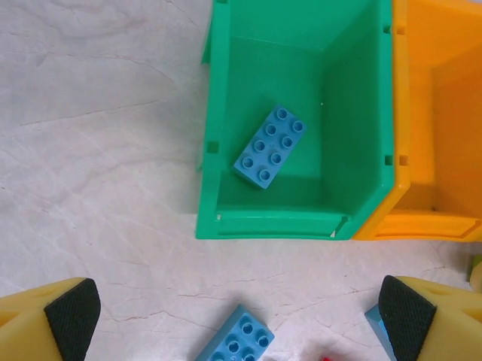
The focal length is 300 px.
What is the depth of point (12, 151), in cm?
21.3
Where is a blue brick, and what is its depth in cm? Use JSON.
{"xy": [373, 317], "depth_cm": 25.3}
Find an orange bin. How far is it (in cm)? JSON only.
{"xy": [440, 204], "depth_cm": 27.9}
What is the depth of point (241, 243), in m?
0.242
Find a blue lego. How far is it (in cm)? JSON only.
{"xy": [260, 162], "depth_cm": 22.7}
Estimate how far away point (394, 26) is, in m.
0.197
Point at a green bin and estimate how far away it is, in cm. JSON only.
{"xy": [312, 56], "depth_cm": 26.6}
